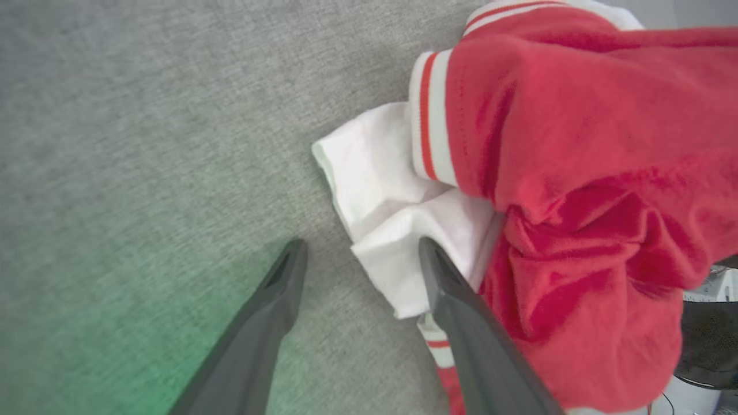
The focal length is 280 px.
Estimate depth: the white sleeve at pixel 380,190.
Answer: It's roughly 11.2 cm from the lens.
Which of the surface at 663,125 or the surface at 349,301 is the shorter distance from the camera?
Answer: I'd say the surface at 663,125.
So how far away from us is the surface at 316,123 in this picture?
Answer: Its depth is about 10.9 cm.
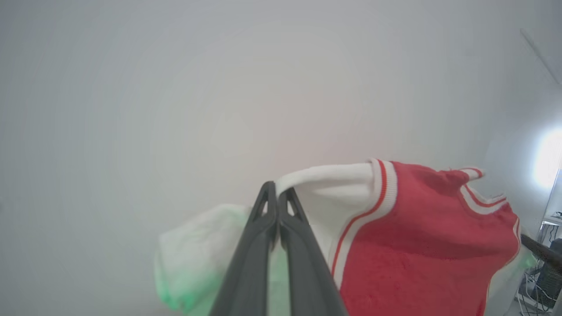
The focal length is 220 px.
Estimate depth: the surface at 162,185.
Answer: It's roughly 20.3 cm from the lens.
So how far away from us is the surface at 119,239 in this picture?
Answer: Its depth is about 19.4 cm.
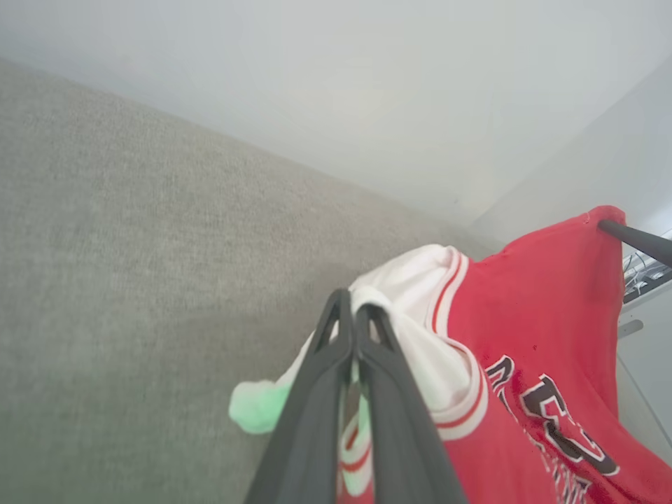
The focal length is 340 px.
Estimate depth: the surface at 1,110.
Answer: It's roughly 20.6 cm from the lens.
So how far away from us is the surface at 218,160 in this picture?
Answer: Its depth is about 27.3 cm.
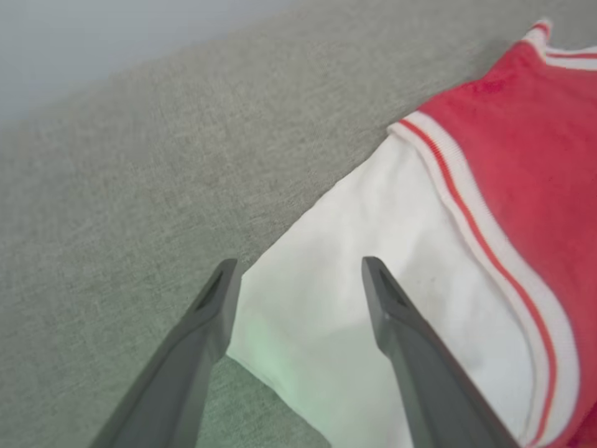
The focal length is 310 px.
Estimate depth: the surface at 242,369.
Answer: It's roughly 13.1 cm from the lens.
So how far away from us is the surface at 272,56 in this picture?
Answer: Its depth is about 16.8 cm.
